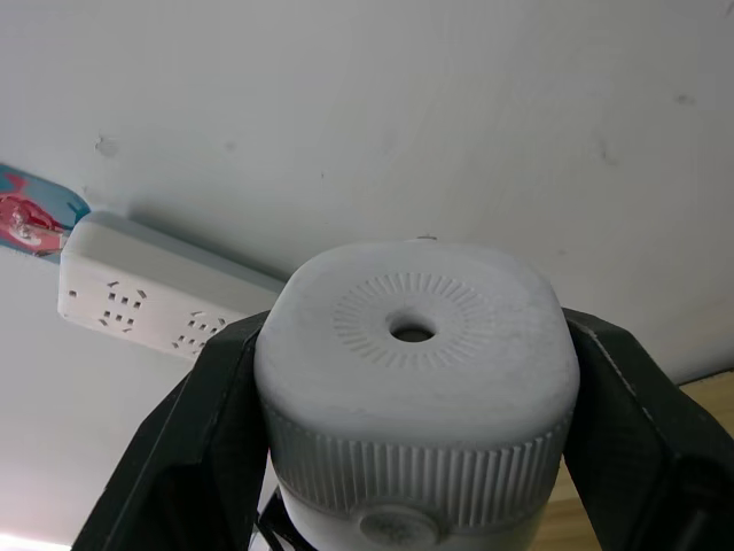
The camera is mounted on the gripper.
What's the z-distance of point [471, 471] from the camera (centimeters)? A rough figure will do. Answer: 6cm
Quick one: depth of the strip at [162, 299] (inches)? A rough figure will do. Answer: 9in
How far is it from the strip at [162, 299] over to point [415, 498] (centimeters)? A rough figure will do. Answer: 20cm
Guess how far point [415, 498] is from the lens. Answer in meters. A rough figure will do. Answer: 0.07m
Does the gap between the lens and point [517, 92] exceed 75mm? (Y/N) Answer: Y
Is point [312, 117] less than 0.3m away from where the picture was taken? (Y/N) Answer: Y
